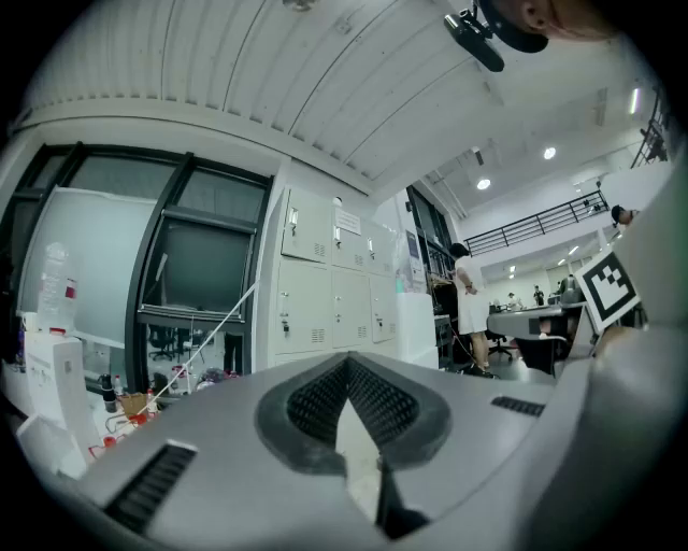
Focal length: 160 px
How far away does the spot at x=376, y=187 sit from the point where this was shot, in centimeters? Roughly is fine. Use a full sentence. The depth of the spot at x=376, y=187 is 197 centimeters.
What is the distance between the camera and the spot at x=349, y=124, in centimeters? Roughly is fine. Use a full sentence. From the viewpoint of this photo, the spot at x=349, y=124 is 127 centimeters away.
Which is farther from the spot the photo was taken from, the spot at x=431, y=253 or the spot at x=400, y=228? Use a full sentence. Of the spot at x=431, y=253 and the spot at x=400, y=228, the camera is farther from the spot at x=431, y=253.
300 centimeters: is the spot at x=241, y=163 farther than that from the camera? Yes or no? no
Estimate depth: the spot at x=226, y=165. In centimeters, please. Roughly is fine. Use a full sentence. The distance between the camera and the spot at x=226, y=165 comes out to 125 centimeters.
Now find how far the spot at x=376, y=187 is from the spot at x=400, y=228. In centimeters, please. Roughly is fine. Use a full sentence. The direct distance between the spot at x=400, y=228 and the spot at x=376, y=187 works out to 79 centimeters.
